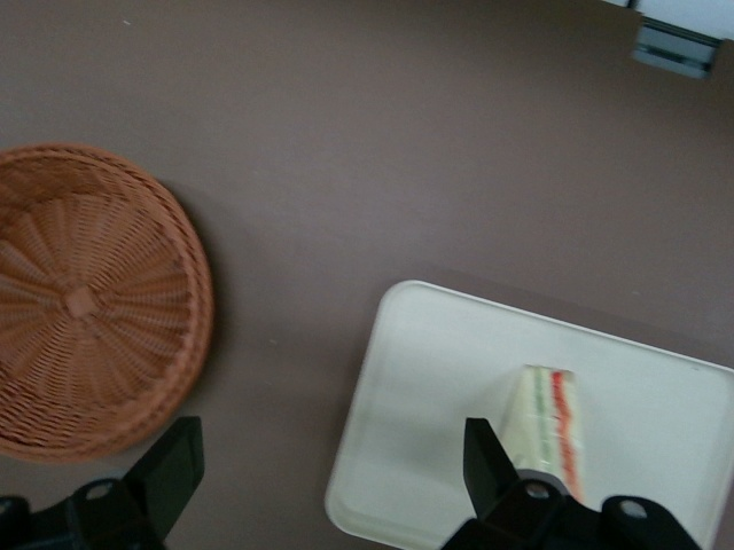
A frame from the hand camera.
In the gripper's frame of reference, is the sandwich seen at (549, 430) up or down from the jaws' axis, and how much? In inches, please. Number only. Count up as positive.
-4.1
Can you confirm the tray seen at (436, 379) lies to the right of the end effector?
yes
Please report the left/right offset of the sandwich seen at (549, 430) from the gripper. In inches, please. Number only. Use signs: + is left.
-6.4
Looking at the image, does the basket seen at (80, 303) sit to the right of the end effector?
no
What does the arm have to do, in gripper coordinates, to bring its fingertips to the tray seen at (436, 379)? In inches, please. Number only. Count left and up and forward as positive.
(-3.2, -3.7, 10.7)
